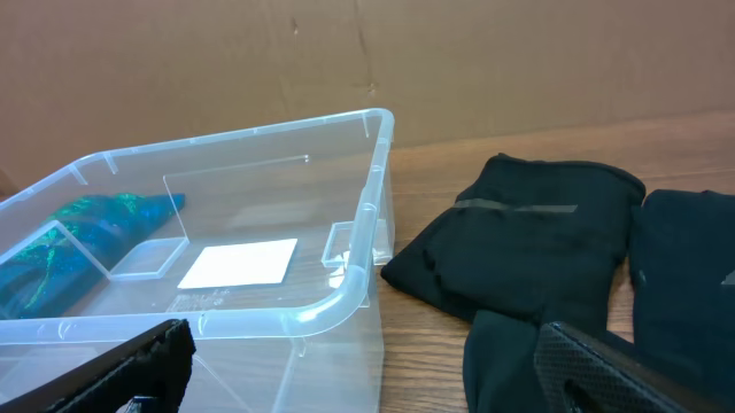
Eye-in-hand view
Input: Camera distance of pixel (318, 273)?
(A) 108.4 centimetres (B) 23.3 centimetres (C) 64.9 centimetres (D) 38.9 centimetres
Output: D
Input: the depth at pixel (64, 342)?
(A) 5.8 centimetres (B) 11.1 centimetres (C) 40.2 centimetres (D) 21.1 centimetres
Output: D
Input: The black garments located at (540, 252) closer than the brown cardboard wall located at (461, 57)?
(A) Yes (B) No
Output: A
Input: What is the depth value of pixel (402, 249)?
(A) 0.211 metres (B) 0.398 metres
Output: B
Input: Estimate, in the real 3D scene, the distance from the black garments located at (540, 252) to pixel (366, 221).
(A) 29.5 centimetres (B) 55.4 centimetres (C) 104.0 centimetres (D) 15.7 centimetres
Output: D
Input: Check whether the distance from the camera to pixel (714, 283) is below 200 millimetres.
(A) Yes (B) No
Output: B
